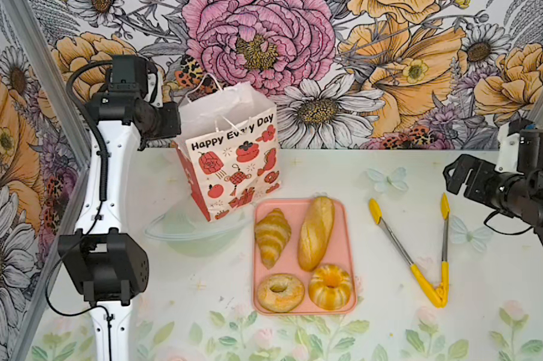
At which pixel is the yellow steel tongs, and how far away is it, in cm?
(440, 294), 94.5 cm
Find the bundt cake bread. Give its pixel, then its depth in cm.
(330, 286), 94.4 cm
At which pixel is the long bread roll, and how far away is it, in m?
(318, 220), 1.043 m
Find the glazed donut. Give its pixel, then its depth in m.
(276, 293), 0.933 m
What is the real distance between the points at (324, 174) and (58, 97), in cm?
68.8
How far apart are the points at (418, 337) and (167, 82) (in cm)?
81.0
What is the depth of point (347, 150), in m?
1.273
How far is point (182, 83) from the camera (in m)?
1.106
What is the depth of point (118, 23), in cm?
98.5
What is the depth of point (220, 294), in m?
0.968
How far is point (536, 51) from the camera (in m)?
1.049
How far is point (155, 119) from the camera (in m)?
0.826
